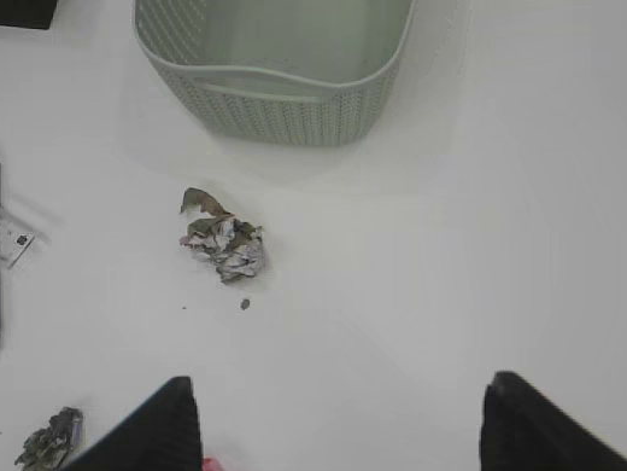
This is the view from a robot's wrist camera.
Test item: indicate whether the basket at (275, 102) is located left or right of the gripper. left
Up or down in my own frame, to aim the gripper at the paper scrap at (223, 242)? down
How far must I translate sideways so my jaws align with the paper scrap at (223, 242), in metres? left 0.066 metres
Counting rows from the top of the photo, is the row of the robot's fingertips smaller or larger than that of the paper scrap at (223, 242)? larger
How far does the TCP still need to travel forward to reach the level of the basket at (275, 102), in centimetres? 23.5 centimetres
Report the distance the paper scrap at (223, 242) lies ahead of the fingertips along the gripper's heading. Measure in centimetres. 23.7 centimetres
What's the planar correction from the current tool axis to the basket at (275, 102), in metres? left 0.030 metres, then up 0.021 metres
